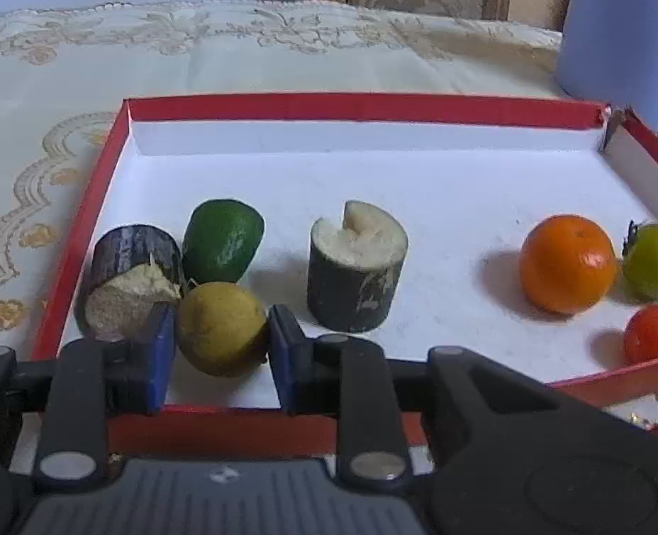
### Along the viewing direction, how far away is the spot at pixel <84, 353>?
9.1 cm

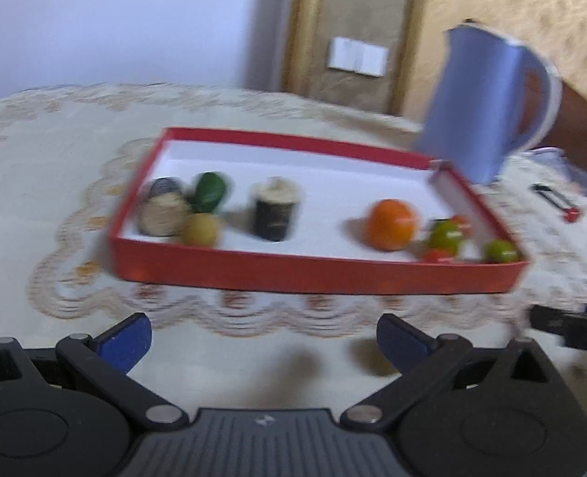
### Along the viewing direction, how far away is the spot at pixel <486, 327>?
21.6 cm

